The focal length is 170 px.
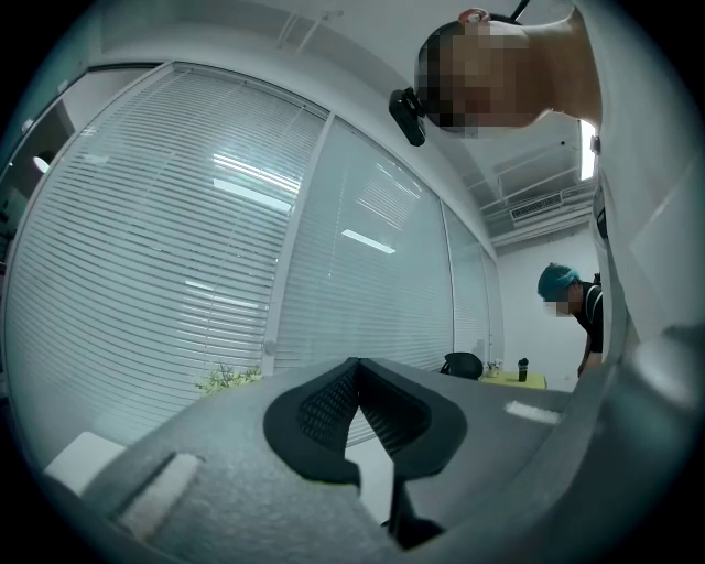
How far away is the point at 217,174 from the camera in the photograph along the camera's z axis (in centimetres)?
39.7

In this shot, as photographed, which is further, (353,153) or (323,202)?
(353,153)

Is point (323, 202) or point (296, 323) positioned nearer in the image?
point (296, 323)

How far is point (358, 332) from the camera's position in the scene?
23.18 inches

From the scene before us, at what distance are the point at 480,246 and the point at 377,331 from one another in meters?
2.203

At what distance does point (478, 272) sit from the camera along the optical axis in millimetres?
1610

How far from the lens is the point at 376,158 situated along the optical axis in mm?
900

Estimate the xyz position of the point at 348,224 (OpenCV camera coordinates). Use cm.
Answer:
(-2.1, -23.2, 66.2)

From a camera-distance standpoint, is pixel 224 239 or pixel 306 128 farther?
pixel 306 128

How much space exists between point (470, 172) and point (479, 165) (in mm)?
257

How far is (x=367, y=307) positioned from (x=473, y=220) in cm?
223.1

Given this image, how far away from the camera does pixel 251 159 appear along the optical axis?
471 millimetres

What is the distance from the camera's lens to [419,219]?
3.322 feet

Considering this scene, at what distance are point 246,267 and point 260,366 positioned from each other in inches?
10.76

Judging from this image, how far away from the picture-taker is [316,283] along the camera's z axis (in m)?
0.533

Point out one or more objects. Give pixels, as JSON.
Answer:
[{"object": "window blinds", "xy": [166, 241]}]

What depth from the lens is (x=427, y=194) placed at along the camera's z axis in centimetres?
120.8

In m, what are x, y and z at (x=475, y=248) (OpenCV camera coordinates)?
(1.459, -0.385, 1.719)
